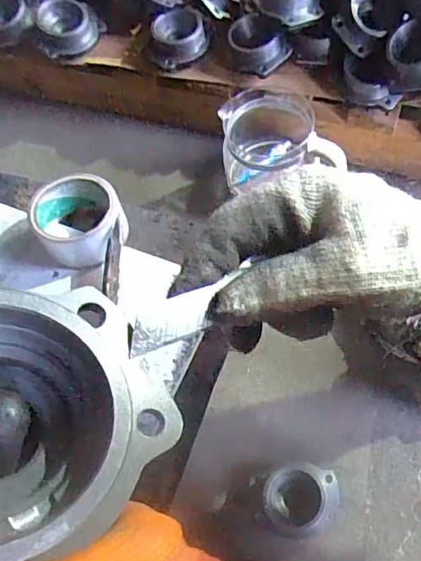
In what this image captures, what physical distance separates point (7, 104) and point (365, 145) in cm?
66.4

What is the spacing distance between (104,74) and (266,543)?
2.706ft

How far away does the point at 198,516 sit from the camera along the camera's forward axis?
2.094 ft

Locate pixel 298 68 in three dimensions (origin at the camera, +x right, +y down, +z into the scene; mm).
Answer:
(151, -351, 841)

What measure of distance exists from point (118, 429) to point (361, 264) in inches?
4.45

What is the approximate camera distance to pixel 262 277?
205 millimetres

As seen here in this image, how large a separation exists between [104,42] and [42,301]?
34.30 inches

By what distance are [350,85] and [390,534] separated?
0.683m

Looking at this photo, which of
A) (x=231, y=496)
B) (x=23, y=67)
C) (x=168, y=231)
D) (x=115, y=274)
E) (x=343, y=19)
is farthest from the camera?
(x=23, y=67)

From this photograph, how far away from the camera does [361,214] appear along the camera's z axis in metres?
0.200

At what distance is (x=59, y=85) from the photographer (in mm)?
983

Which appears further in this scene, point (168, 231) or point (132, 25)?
point (132, 25)

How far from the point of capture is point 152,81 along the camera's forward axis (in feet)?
3.025

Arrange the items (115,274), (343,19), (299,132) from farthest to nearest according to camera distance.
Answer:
(299,132) → (343,19) → (115,274)

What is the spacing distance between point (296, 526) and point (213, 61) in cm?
75.6

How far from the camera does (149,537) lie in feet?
0.533

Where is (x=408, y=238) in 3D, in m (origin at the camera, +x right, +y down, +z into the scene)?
(0.084, -0.018, 0.198)

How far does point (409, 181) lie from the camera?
2.876ft

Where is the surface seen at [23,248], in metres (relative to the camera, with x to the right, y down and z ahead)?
(-0.200, -0.031, 0.567)

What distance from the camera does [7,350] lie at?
18.3 centimetres

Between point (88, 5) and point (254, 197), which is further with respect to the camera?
point (88, 5)

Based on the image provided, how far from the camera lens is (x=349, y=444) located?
0.671 metres

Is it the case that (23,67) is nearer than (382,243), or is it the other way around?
(382,243)
